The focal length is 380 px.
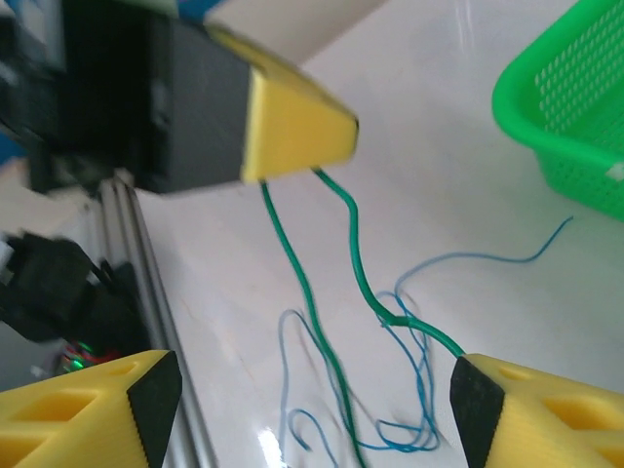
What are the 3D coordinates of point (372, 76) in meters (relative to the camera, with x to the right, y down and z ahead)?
(0.087, -0.218, 0.528)

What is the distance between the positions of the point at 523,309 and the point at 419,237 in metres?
0.106

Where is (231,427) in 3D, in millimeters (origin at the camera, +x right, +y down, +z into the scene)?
(-67, 165, 325)

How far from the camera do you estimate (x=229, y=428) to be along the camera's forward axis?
326mm

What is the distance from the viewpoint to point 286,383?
0.328 metres

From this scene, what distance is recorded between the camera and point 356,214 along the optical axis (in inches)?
15.34

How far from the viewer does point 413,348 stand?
300 millimetres

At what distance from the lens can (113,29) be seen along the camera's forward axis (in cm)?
11.9

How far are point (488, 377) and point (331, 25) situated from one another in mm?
717

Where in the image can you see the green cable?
(354, 243)

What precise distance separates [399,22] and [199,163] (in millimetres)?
565

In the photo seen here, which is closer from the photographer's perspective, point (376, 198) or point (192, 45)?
point (192, 45)

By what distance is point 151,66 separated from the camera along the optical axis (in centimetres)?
12.8

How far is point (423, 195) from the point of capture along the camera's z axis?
37.9cm

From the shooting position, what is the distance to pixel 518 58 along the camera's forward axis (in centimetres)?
29.0

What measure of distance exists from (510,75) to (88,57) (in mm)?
284

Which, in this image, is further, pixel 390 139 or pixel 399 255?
pixel 390 139

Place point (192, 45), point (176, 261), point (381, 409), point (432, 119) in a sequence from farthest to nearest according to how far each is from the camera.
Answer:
1. point (176, 261)
2. point (432, 119)
3. point (381, 409)
4. point (192, 45)
